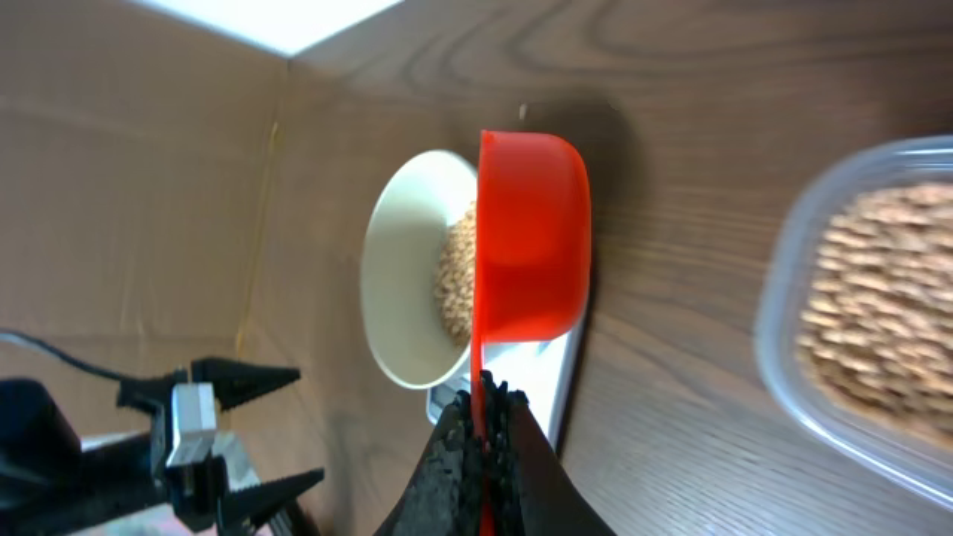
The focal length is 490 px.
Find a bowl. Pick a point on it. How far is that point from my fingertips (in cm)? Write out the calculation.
Where the fingertips would meet: pixel (470, 443), depth ≈ 9.5 cm
Bowl: pixel (428, 194), depth ≈ 39.1 cm
Ahead = object depth - fingertip depth = 39.1 - 9.5 = 29.6 cm
Right of the fingertips ≈ -3.5 cm
Down from the fingertips ≈ -9.2 cm
Total distance = √(ahead² + right² + down²) = √(29.6² + (-3.5)² + (-9.2)²) = 31.2 cm
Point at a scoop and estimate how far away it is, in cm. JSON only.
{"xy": [533, 213], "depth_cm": 10.2}
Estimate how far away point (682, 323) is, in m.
0.295
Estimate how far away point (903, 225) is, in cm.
17.9
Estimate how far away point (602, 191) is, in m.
0.350
